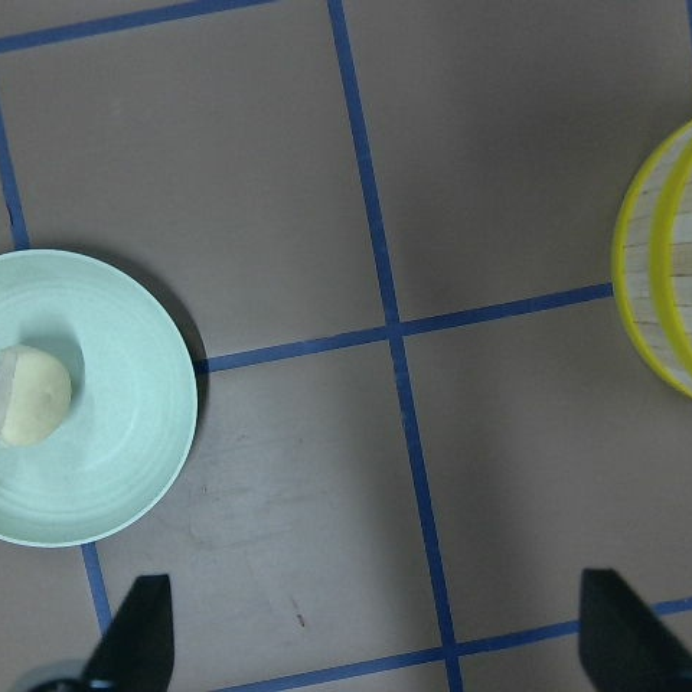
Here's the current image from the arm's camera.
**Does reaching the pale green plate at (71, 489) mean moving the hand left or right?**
From what I can see, left.

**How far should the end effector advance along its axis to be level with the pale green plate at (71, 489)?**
Roughly 30.8 centimetres ahead of the tips.

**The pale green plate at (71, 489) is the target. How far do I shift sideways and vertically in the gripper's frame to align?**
The gripper should go 18.9 centimetres left and 7.6 centimetres down.

